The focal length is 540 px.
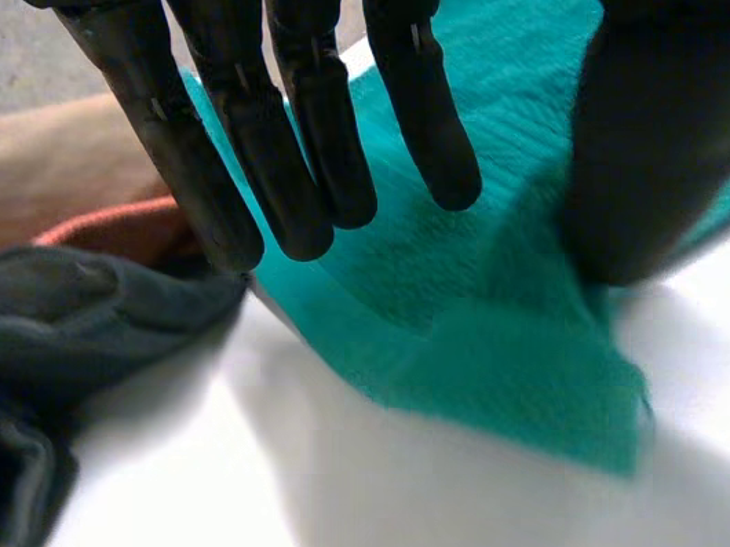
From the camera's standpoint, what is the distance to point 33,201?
225 mm

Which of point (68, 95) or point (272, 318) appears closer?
point (272, 318)

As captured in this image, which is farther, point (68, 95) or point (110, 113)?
point (68, 95)

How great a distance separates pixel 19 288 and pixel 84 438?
0.189 feet

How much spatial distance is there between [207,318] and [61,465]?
0.214 feet

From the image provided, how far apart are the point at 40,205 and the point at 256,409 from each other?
14.1 cm

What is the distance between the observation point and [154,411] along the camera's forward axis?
179mm

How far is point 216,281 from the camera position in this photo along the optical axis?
0.694ft

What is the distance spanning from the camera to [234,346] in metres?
0.189

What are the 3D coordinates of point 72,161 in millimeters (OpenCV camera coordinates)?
(-124, -47, 235)

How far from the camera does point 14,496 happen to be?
166 millimetres

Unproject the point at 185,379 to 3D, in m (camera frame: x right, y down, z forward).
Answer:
(-0.061, 0.036, 0.186)

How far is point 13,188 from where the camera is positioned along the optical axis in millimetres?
218

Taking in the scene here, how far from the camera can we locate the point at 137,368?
193 millimetres

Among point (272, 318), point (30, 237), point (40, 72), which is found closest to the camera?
point (272, 318)

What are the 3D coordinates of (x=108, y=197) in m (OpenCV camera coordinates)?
(-0.116, -0.034, 0.249)

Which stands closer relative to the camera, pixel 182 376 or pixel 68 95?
pixel 182 376

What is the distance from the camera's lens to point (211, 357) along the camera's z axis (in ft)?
0.622

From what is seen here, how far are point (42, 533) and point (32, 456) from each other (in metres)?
0.023

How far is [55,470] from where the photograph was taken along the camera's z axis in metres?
0.176

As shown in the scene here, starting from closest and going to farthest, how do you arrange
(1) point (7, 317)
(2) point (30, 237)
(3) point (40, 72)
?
(1) point (7, 317), (2) point (30, 237), (3) point (40, 72)

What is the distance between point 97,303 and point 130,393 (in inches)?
1.99

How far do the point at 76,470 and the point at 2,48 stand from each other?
481mm
